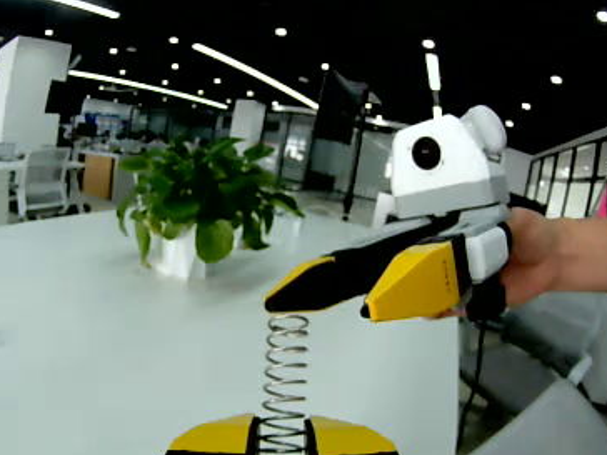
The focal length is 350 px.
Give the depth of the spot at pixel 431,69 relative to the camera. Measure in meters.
4.308 meters.

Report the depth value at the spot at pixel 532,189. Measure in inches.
211.4 inches.

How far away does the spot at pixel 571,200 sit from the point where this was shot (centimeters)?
395.6 centimeters.

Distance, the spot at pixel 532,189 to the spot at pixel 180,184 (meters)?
6.479 meters.

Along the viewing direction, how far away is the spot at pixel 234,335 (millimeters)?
518 millimeters.

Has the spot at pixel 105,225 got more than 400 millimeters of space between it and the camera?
Yes.

